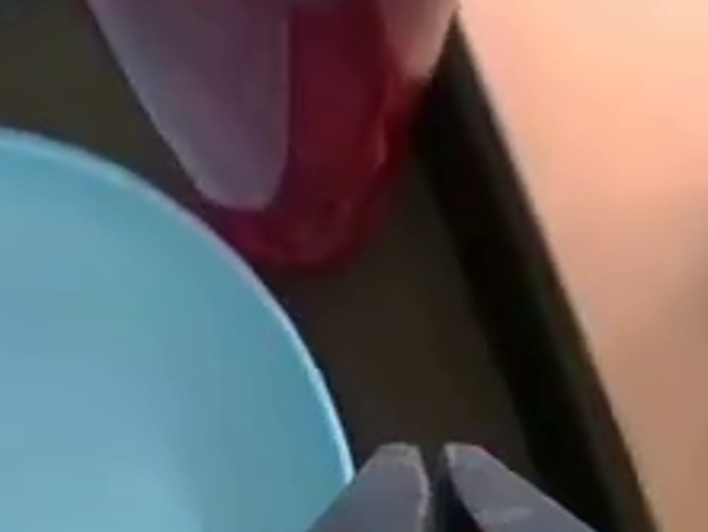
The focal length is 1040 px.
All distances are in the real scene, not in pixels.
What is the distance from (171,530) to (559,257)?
0.460 ft

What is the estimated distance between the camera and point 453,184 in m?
0.323

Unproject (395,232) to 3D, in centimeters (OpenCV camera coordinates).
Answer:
(1.3, -1.0, 32.0)

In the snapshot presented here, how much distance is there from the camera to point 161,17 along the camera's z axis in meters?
0.182

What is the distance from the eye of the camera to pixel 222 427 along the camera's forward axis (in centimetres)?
28.5

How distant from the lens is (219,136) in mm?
229

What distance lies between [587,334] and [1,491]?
17.5 cm

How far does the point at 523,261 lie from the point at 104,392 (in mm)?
128

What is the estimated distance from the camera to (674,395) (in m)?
0.304

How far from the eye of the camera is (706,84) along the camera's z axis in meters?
0.341

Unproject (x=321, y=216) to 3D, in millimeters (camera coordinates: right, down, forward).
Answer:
(-8, -13, 275)

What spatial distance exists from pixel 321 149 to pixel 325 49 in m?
0.047

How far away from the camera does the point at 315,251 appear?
30.0 cm

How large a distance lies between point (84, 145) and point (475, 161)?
122 millimetres

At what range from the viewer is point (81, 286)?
0.978ft

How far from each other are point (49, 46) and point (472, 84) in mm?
137

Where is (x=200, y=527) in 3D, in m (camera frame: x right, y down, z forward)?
(-0.042, 0.071, 0.281)

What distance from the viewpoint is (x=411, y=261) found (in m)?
0.317
